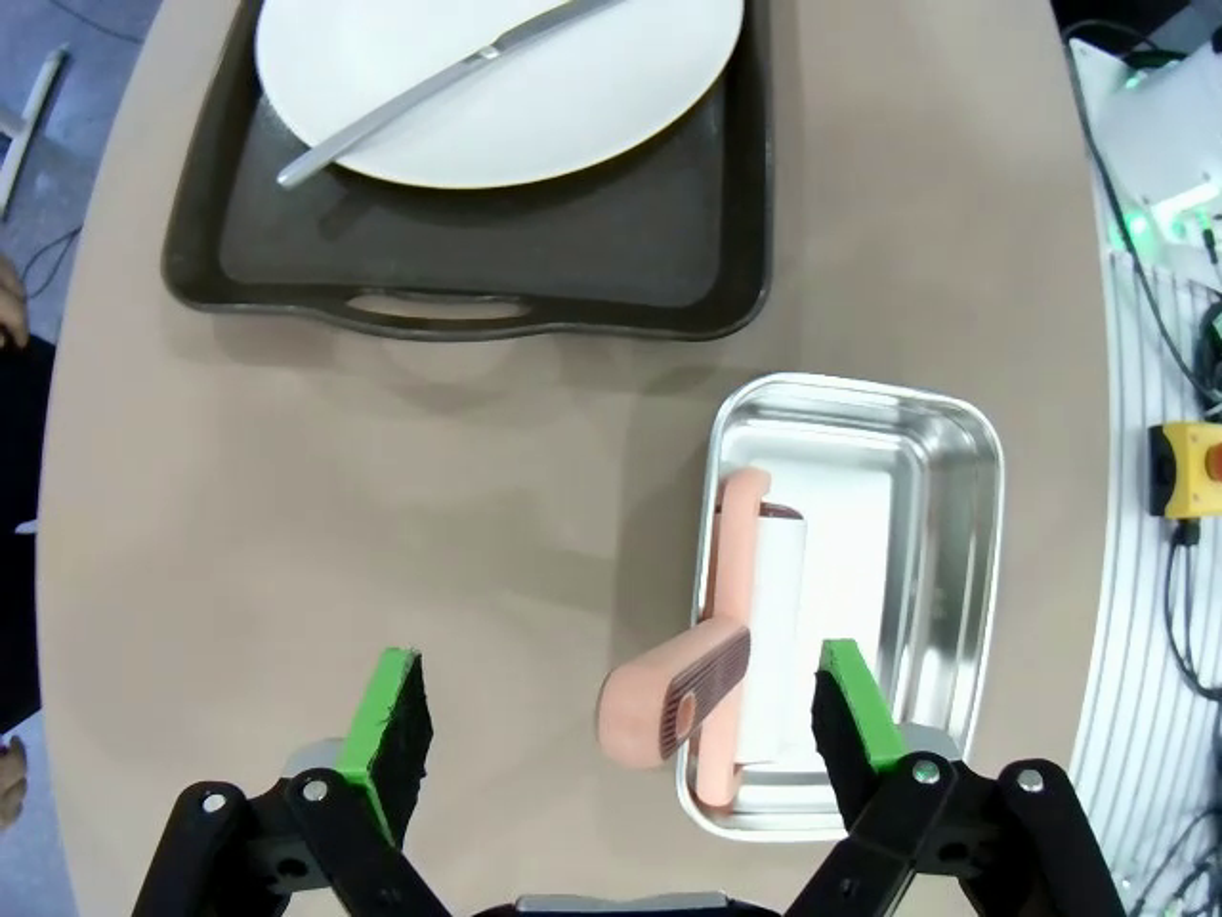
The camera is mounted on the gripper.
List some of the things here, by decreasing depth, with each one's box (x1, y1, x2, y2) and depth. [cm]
- silver metal tray: [678, 374, 1004, 842]; 30.7 cm
- black plastic tray: [162, 0, 773, 340]; 30.7 cm
- white plate: [256, 0, 745, 189]; 29.4 cm

